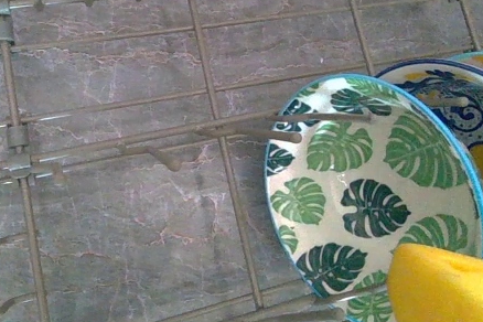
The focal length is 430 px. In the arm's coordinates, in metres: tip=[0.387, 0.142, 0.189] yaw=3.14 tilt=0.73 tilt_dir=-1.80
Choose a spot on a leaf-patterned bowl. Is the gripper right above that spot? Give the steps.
Leaf-patterned bowl: at (362, 189)
Going straight down, the gripper lands at: (131, 233)
Gap right in the image ≈ 0.131 m
Gap up in the image ≈ 0.025 m
Image right, in the arm's axes = (cos(yaw), sin(yaw)) = (cos(3.14), sin(3.14)) = (-1.000, 0.002)
Image up, in the arm's axes = (-sin(yaw), cos(yaw)) = (-0.002, -1.000)
Move = gap right × image right + gap up × image up = 0.131 × (-1.000, 0.002) + 0.025 × (-0.002, -1.000) = (-0.131, -0.025) m
Goal = tip + move = (0.387, 0.142) + (-0.131, -0.025) = (0.256, 0.117) m
Distance to move = √((-0.131)² + (-0.025)²) = 0.133 m
Lined up (within 0.02 m)? 0.133 ≥ 0.02, so no
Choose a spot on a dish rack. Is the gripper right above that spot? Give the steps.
Dish rack: at (87, 73)
Going straight down, the gripper lands at: (131, 233)
Gap right in the image ≈ -0.030 m
Gap up in the image ≈ 0.098 m
Image right, in the arm's axes = (cos(yaw), sin(yaw)) = (cos(3.14), sin(3.14)) = (-1.000, 0.002)
Image up, in the arm's axes = (-sin(yaw), cos(yaw)) = (-0.002, -1.000)
Move = gap right × image right + gap up × image up = -0.030 × (-1.000, 0.002) + 0.098 × (-0.002, -1.000) = (0.030, -0.098) m
Goal = tip + move = (0.387, 0.142) + (0.030, -0.098) = (0.417, 0.044) m
Distance to move = √(0.030² + (-0.098)²) = 0.102 m
Lined up (within 0.02 m)? 0.102 ≥ 0.02, so no
